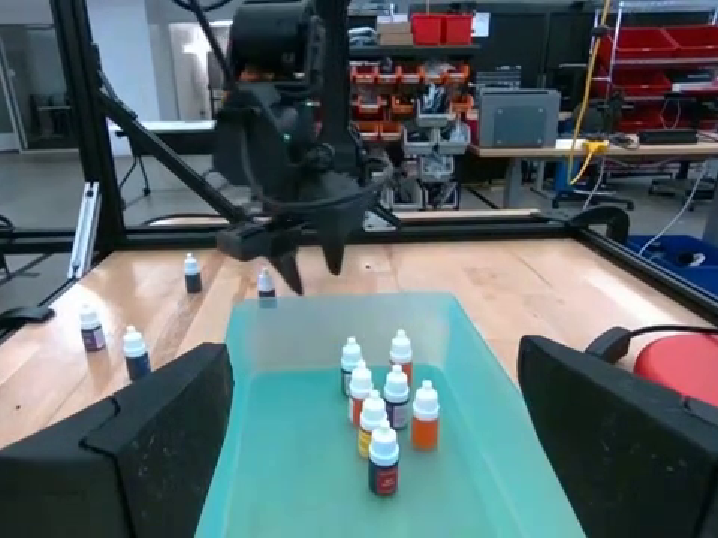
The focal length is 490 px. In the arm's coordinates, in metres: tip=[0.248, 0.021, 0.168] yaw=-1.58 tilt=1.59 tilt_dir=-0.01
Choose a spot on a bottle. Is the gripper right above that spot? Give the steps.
Bottle: pixel (427, 396)
Going straight down, the gripper lands: below the picture
Error right in the picture ≈ 0.047 m
Error up in the picture ≈ 0.176 m
Picture right, in the arm's axes = (cos(yaw), sin(yaw)) = (cos(-1.58), sin(-1.58)) = (-0.009, -1.000)
Picture up, in the arm's axes = (-sin(yaw), cos(yaw)) = (1.000, -0.009)
Move = error right × picture right + error up × picture up = 0.047 × (-0.009, -1.000) + 0.176 × (1.000, -0.009) = (0.176, -0.049) m
Target = tip + move = (0.248, 0.021) + (0.176, -0.049) = (0.424, -0.028) m
Distance to move = √(0.176² + (-0.049)²) = 0.183 m
Lined up (within 0.02 m)? 0.183 ≥ 0.02, so no
